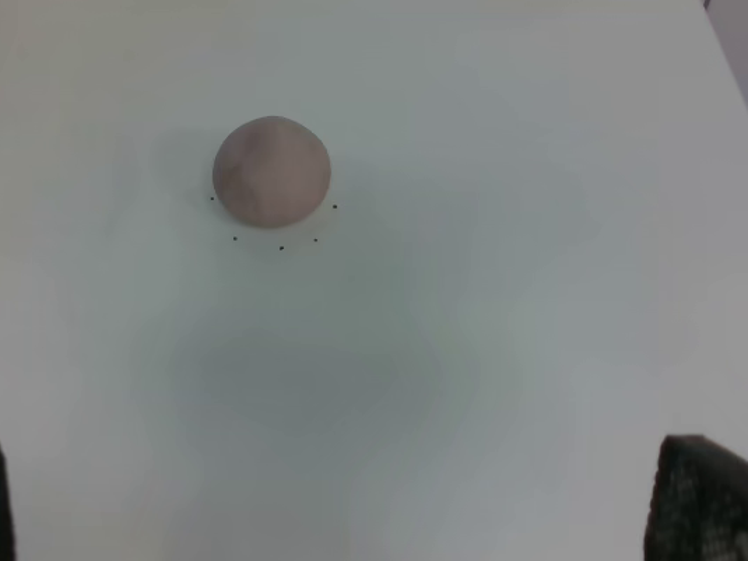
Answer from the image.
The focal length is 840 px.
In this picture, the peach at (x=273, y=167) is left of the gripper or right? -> left
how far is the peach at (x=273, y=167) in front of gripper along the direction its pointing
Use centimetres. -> 36.6
